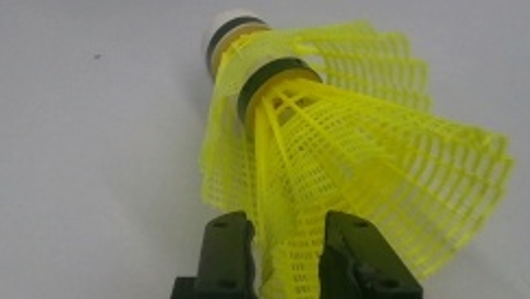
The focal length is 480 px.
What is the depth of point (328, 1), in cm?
20.8
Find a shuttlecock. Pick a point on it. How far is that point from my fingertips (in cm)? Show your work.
Where the fingertips would meet: pixel (282, 257), depth ≈ 11.2 cm
Shuttlecock: pixel (330, 145), depth ≈ 10.6 cm
Ahead = object depth - fingertip depth = 10.6 - 11.2 = -0.6 cm
Right of the fingertips ≈ 1.0 cm
Down from the fingertips ≈ -2.5 cm
Total distance = √(ahead² + right² + down²) = √((-0.6)² + 1.0² + (-2.5)²) = 2.8 cm
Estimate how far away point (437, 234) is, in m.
0.141
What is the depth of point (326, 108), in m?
0.104
